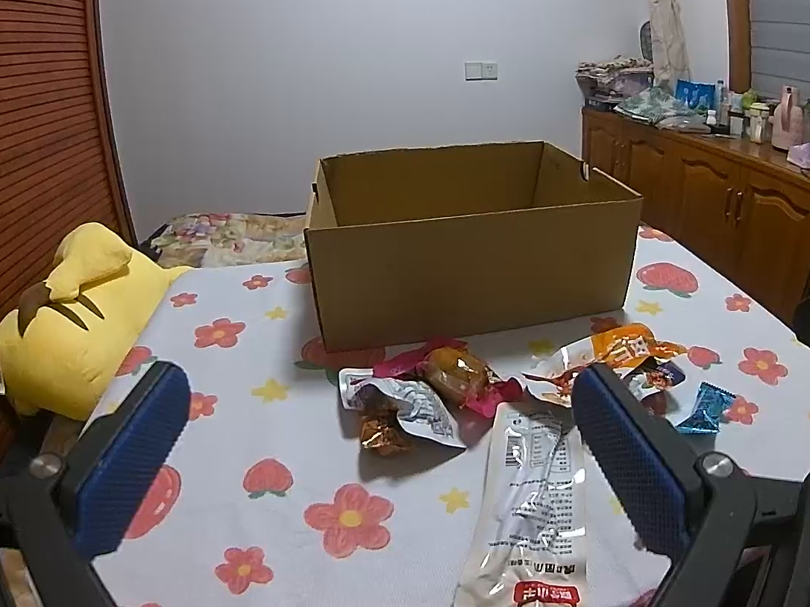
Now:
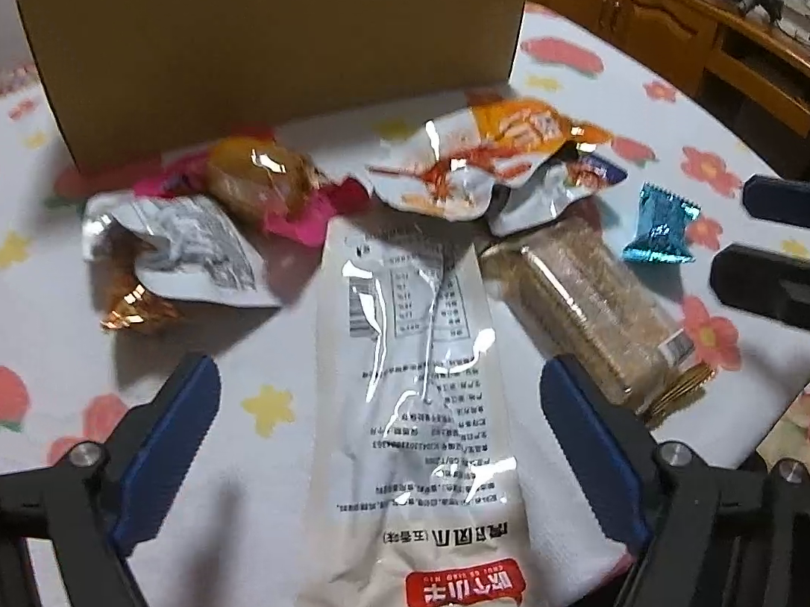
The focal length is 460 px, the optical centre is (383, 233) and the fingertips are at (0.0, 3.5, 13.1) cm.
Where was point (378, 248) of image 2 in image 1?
[525, 421]
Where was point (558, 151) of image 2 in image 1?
[641, 365]
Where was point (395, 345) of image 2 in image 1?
[529, 470]
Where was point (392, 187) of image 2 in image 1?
[537, 387]
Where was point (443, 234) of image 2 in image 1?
[563, 415]
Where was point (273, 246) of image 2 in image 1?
[463, 415]
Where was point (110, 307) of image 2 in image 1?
[362, 436]
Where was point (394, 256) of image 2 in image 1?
[534, 426]
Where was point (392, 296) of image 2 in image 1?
[531, 446]
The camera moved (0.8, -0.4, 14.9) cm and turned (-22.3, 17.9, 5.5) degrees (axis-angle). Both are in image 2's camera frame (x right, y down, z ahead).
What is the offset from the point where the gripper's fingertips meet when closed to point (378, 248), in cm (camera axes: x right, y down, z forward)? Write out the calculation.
Same point in image 1: (525, 421)
Lens distortion: too large to triangulate
Estimated depth ≈ 18.3 cm
Right of the camera = (x - centre x) · depth / focal length = (378 - 383) · 18.3 / 460 = -0.2 cm
Down from the camera = (y - centre y) · depth / focal length = (248 - 233) · 18.3 / 460 = 0.6 cm
From the fingertips = (right, down, depth) - fingertips = (-0.2, 0.6, 18.3) - (0.0, 3.5, 13.1) = (-0.2, -2.9, 5.2) cm
If I closed now, would that point be between the fingertips? no
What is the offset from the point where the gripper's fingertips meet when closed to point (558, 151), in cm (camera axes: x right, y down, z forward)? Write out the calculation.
Same point in image 1: (641, 365)
Lens distortion: too large to triangulate
Estimated depth ≈ 22.5 cm
Right of the camera ≈ 9.1 cm
Down from the camera ≈ -4.3 cm
From the fingertips = (right, down, depth) - fingertips = (9.1, -4.3, 22.5) - (0.0, 3.5, 13.1) = (9.1, -7.8, 9.4) cm
If I closed now, would that point be between the fingertips? no
